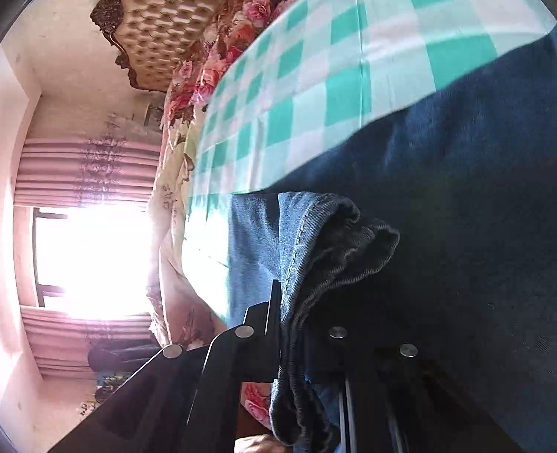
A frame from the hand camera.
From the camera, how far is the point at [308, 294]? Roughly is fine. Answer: Roughly 9 centimeters from the viewpoint.
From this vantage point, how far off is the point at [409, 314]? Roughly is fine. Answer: 11 centimeters from the camera.
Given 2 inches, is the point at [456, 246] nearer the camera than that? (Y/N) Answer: N.
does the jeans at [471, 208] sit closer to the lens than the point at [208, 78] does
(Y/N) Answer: Y.
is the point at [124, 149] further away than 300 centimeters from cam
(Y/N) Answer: N.
